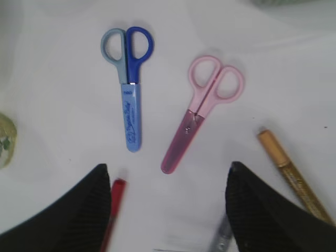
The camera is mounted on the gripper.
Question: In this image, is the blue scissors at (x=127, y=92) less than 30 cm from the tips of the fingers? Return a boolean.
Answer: True

